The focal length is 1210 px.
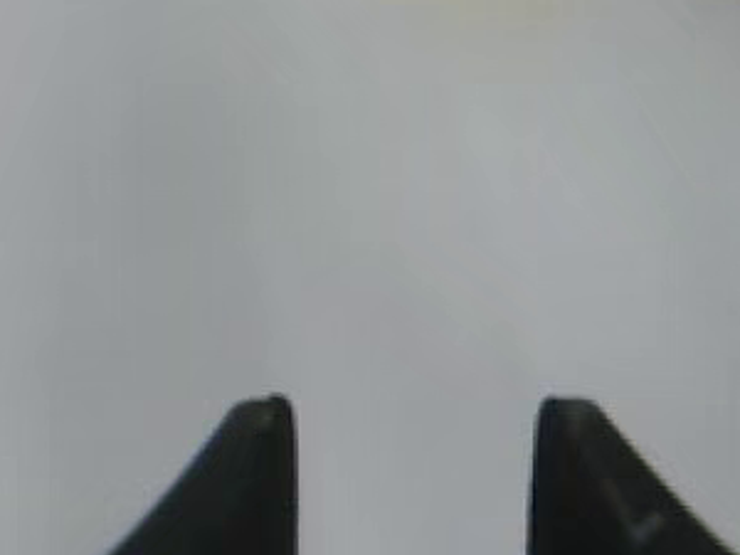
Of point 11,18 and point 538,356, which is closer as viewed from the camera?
point 538,356

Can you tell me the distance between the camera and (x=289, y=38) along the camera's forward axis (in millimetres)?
413

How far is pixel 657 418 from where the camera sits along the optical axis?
0.316m

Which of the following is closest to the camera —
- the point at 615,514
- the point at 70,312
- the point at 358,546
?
the point at 615,514

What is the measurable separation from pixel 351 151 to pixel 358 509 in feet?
0.392

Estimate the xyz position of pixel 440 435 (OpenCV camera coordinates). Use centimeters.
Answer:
(1.8, 4.1, 31.9)

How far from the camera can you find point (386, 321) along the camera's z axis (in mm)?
341

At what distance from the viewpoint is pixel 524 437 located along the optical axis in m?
0.317

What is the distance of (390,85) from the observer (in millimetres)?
395

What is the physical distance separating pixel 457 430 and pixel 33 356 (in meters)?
0.122

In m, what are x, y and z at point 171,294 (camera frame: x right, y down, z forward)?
(-0.058, 0.005, 0.355)

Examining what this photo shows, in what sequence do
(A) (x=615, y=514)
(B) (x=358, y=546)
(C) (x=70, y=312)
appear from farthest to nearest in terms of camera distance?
1. (C) (x=70, y=312)
2. (B) (x=358, y=546)
3. (A) (x=615, y=514)

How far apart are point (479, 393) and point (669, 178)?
0.301ft

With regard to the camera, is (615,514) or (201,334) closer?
(615,514)

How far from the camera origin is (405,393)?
0.327 meters

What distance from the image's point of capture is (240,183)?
14.85 inches

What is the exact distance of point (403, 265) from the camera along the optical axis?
0.352 metres

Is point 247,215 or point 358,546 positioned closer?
point 358,546

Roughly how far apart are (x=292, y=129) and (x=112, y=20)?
0.294 ft

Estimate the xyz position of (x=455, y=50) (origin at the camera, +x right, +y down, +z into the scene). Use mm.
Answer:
(29, -76, 402)

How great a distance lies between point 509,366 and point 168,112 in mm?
147

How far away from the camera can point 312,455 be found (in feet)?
1.050

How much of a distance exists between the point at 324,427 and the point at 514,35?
156 millimetres
